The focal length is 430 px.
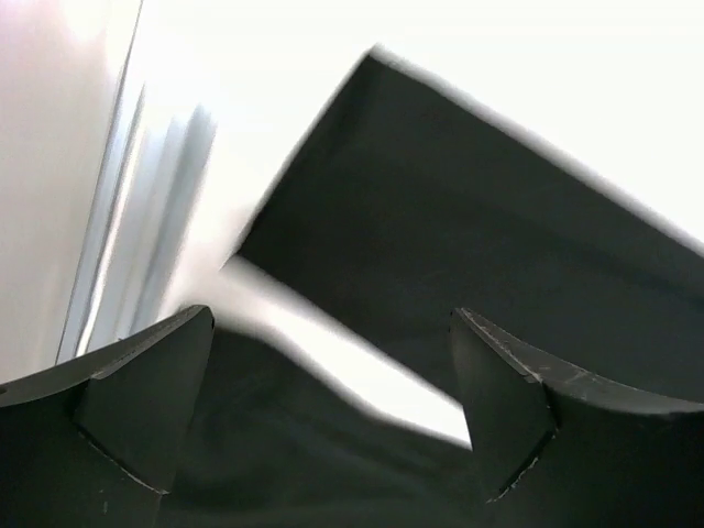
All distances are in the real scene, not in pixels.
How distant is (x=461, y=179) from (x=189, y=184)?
0.511 ft

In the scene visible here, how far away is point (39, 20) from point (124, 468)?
0.715 ft

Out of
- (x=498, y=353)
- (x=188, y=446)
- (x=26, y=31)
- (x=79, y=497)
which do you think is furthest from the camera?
(x=188, y=446)

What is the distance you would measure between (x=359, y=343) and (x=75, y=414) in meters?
0.23

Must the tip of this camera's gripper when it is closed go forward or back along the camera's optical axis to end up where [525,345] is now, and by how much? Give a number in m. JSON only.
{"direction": "back", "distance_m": 0.045}

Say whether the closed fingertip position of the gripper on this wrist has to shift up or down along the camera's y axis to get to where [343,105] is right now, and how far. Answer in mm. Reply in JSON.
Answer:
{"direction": "up", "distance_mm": 104}

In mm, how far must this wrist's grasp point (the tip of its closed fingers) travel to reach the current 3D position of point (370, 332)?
146

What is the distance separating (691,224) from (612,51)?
12.8 cm

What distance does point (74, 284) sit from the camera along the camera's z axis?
10.29 inches

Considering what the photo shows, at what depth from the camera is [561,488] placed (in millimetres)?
72

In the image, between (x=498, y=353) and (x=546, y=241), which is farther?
(x=546, y=241)

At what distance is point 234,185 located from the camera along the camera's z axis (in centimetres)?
24.4

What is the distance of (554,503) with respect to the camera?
0.07 metres

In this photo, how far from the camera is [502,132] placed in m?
0.24

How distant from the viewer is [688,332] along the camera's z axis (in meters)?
0.31

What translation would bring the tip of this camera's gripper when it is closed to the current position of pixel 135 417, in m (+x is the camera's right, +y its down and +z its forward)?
(-0.042, 0.017, -0.051)

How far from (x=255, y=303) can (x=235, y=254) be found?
0.114 ft

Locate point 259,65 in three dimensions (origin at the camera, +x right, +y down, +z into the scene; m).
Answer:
(-0.043, -0.104, 0.220)

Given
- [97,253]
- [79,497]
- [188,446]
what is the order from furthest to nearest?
[188,446] → [97,253] → [79,497]

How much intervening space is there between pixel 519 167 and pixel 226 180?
170mm

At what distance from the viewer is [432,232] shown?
265mm

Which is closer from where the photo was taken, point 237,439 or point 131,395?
point 131,395

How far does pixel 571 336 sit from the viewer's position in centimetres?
30.5

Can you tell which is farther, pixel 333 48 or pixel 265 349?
pixel 265 349

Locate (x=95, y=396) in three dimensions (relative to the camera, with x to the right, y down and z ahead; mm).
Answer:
(-48, 25, 83)

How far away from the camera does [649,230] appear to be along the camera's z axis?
0.28 metres

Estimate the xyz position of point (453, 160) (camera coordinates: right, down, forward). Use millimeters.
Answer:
(63, -62, 247)
